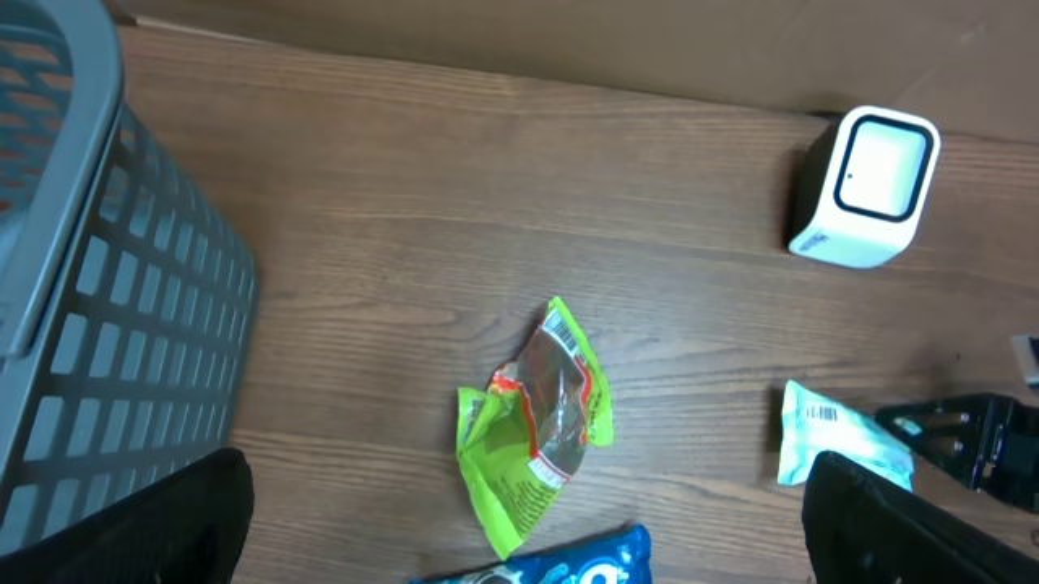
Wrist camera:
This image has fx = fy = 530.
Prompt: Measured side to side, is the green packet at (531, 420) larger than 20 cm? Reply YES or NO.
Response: NO

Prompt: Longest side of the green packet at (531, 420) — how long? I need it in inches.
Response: Probably 5.7 in.

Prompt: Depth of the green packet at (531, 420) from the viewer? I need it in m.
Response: 0.407 m.

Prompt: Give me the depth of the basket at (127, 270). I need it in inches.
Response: Somewhere near 10.6 in.

